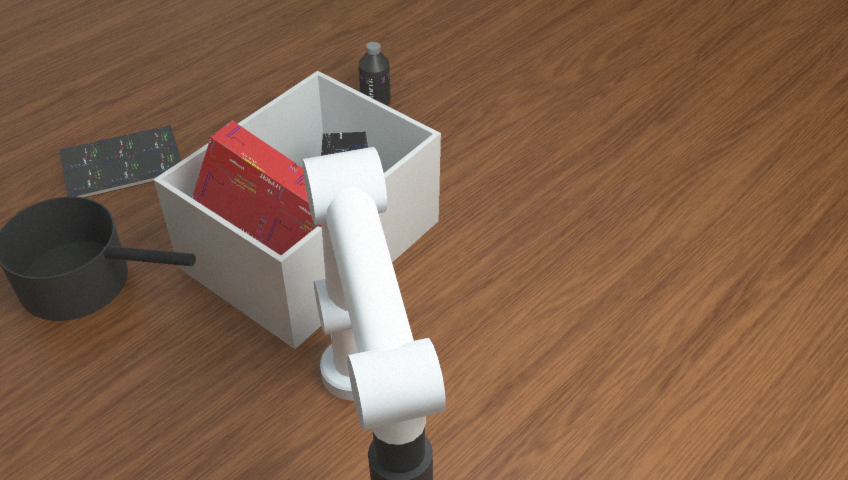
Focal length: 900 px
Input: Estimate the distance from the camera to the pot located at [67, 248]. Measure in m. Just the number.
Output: 1.69
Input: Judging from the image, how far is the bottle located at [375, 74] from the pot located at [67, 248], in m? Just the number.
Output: 0.72
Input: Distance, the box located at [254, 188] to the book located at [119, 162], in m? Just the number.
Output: 0.55
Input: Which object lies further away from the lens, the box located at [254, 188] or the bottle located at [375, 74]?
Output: bottle
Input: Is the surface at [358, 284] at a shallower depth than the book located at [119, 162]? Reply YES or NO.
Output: YES
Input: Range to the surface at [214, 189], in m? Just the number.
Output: 1.48
